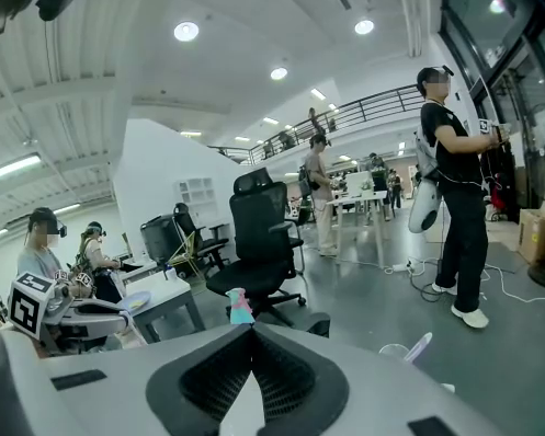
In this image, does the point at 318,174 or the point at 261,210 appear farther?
the point at 318,174

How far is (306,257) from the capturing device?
2.35m

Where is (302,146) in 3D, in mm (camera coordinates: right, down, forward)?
(1114, -2662, 6029)

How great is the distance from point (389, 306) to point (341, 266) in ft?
2.74

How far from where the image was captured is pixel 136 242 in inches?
88.30

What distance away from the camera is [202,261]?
104.28 inches

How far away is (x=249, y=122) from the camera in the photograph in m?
7.30

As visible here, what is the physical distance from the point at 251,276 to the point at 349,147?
19.779 feet

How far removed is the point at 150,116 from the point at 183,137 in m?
3.51

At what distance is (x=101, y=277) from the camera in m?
1.28

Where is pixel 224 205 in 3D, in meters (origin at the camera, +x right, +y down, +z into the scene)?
(-1.320, -0.367, 4.455)

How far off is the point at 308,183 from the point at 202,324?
2.03 m

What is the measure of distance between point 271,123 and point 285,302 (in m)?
8.20

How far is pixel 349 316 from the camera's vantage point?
102.5cm

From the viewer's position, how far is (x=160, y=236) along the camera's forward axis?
2.16 meters

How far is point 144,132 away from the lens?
9.049 feet

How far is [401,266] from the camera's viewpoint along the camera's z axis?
4.711 feet

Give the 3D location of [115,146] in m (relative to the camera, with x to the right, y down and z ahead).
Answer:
(-2.323, -1.206, 1.826)

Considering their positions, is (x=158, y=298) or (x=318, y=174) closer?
(x=158, y=298)

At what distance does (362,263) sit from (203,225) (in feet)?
11.34

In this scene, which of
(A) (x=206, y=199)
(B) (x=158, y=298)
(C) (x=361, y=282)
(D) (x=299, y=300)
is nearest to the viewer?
(B) (x=158, y=298)

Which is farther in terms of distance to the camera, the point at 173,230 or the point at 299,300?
the point at 173,230

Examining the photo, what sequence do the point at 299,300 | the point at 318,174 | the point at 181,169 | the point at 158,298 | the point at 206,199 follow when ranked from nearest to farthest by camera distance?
the point at 158,298 → the point at 299,300 → the point at 318,174 → the point at 181,169 → the point at 206,199
